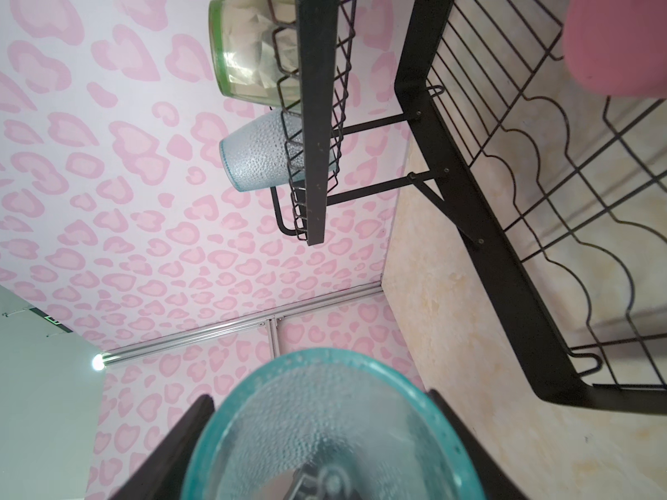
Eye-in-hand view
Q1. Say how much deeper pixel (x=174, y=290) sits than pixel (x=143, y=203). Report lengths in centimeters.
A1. 21.1

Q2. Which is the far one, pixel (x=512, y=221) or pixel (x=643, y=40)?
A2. pixel (x=512, y=221)

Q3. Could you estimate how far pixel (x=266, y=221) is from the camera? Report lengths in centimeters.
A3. 66.4

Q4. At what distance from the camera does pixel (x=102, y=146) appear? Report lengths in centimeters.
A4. 44.6

